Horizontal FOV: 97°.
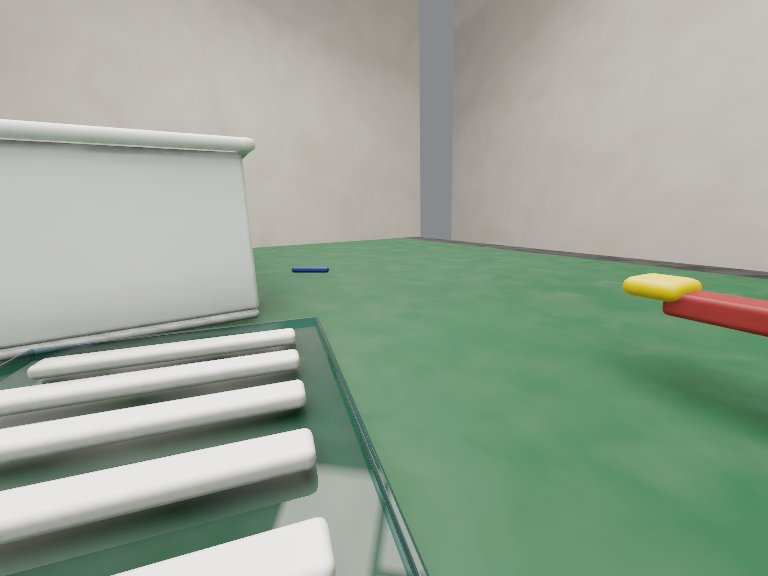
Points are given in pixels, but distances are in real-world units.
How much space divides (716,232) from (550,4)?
6.144ft

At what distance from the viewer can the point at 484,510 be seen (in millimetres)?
102

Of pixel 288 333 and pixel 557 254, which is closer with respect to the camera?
pixel 288 333

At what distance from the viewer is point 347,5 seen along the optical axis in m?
2.711

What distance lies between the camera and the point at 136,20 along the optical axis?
7.179ft

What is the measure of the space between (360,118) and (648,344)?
122.44 inches

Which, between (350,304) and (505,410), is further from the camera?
(350,304)

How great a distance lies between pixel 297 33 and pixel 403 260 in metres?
2.820

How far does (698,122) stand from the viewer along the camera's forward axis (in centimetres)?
171.9

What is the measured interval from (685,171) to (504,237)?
1.321 metres

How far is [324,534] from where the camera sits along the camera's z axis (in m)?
0.083

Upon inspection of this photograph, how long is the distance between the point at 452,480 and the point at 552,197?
2794 millimetres

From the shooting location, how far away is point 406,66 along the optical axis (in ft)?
9.879

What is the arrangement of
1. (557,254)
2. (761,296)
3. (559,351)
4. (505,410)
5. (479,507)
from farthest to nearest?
(557,254) > (761,296) > (559,351) > (505,410) > (479,507)

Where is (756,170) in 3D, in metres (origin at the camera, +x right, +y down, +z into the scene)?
(1.705, -0.538, 1.556)

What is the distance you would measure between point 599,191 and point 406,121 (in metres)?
1.742

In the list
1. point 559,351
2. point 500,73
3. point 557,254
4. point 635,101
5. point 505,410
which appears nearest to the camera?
point 505,410

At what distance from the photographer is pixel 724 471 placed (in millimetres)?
114

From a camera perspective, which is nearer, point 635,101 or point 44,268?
point 44,268

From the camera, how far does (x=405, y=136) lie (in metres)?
3.129

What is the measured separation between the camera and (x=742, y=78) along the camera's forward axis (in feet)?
5.123

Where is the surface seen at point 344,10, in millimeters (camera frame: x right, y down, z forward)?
(-315, -2210, 2709)

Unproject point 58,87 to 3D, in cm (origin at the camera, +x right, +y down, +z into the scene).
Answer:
(-200.2, -123.3, 209.1)
